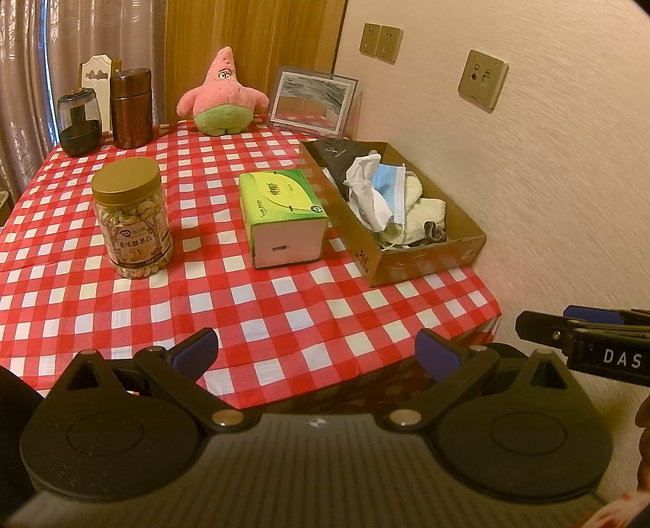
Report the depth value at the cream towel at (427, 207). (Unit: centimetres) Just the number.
52
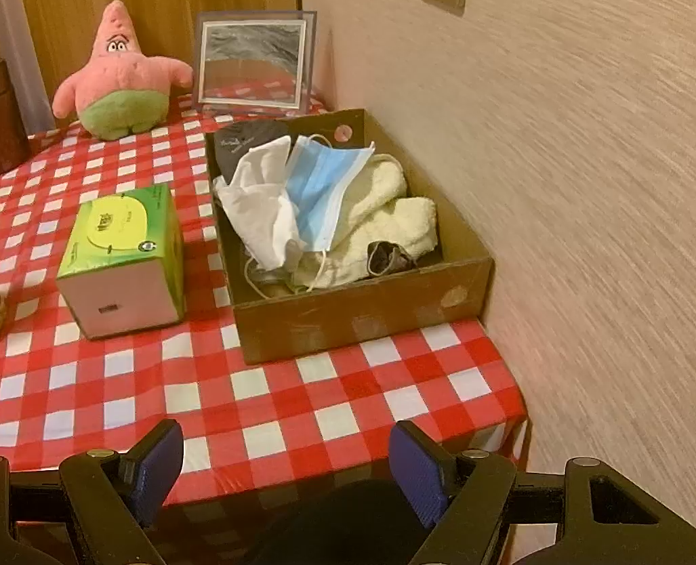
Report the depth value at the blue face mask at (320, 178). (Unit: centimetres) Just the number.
52
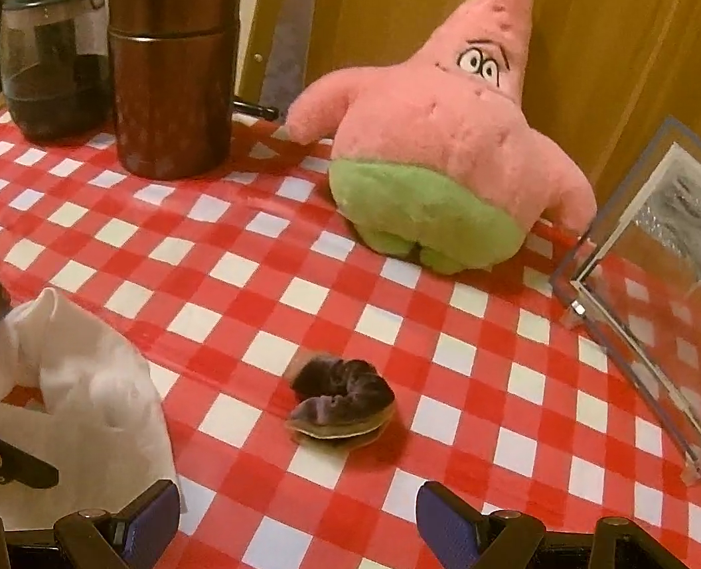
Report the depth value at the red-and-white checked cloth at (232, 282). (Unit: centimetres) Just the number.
34
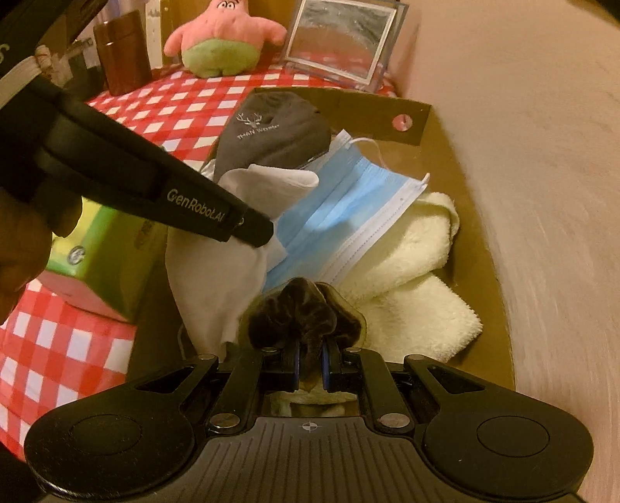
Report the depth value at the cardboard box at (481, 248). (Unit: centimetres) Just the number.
18
